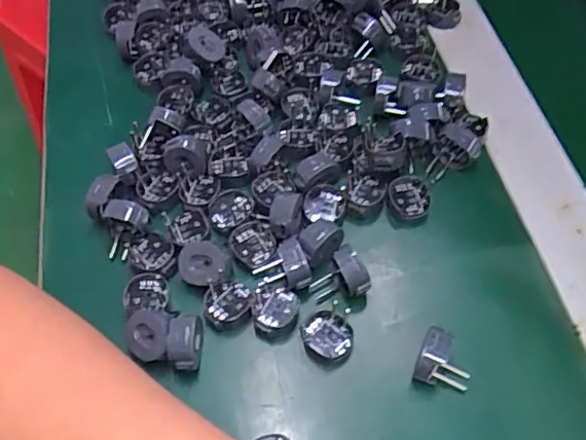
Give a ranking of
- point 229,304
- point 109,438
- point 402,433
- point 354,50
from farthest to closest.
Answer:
point 354,50, point 229,304, point 402,433, point 109,438

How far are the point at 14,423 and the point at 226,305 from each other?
126 millimetres

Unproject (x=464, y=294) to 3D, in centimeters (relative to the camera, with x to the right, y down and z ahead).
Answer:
(9.9, 4.3, 35.2)

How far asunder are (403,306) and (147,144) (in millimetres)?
198

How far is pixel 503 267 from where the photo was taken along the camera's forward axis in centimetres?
36.0

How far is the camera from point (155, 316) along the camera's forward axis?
0.33 m

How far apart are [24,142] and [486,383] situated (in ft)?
4.47

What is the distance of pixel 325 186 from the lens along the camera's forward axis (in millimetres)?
382

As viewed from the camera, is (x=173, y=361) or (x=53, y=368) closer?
(x=53, y=368)

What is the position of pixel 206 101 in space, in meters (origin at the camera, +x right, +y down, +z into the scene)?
(-0.061, -0.084, 0.426)

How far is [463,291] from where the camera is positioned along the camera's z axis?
1.157 feet

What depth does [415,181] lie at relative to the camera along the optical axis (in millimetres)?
382

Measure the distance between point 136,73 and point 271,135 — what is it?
13.0 cm

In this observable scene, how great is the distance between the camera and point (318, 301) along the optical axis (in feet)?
1.15

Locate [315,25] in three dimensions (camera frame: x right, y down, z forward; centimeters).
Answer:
(1.7, -14.6, 45.4)

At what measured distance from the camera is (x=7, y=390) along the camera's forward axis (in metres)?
0.26

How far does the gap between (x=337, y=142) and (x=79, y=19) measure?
0.821ft

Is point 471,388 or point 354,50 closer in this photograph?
point 471,388

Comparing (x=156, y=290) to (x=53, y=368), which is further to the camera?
(x=156, y=290)

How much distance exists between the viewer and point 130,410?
252 millimetres

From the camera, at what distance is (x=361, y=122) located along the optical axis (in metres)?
0.41

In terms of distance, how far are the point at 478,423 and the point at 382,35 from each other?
286mm

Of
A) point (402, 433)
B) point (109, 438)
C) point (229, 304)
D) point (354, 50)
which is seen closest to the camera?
point (109, 438)
